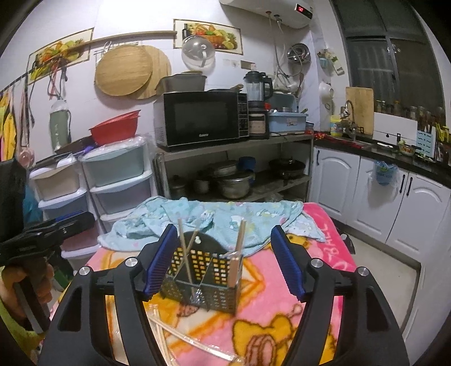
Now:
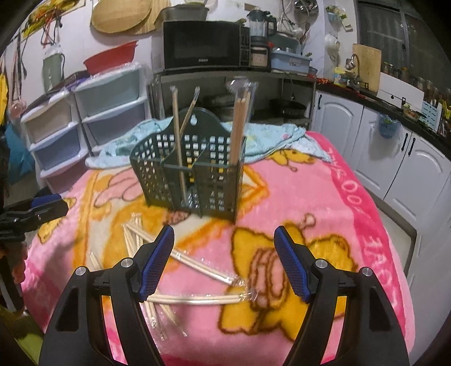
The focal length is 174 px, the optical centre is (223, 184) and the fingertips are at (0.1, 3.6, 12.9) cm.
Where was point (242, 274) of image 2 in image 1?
[240, 354]
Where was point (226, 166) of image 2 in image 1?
[227, 288]
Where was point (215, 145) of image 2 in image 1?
[217, 259]
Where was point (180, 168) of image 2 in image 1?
[190, 285]
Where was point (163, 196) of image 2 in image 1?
[176, 295]
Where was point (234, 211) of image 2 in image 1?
[234, 307]
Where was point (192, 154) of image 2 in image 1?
[198, 263]
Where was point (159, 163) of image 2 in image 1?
[172, 279]
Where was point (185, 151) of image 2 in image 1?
[192, 261]
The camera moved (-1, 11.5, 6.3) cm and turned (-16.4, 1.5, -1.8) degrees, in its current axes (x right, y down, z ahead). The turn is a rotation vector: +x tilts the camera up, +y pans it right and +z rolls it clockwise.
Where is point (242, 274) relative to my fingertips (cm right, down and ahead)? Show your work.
Match in image 1: (240, 354)
Lens distortion: too large to triangulate
Depth ≈ 20.8 cm
Right of the camera ≈ 2.5 cm
Down from the camera ≈ 12.0 cm
From the fingertips = (right, down, depth) - fingertips = (2.5, 12.0, 20.8) - (0.1, 3.6, 12.9) = (2.4, 8.4, 7.9) cm
Is that point where the fingertips would close? no
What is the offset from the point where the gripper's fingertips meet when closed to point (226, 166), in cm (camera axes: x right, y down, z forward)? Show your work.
Match in image 1: (227, 288)
Lens distortion: too large to triangulate
Depth ≈ 21.9 cm
Right of the camera = (x - centre x) * depth / focal length = (226 - 223) * 21.9 / 174 = 0.4 cm
Down from the camera = (y - centre y) * depth / focal length = (166 - 184) * 21.9 / 174 = -2.3 cm
From the fingertips = (right, down, depth) - fingertips = (0.4, -2.3, 21.9) - (0.1, 3.6, 12.9) = (0.3, -5.9, 9.0) cm
Is that point where the fingertips would close? no
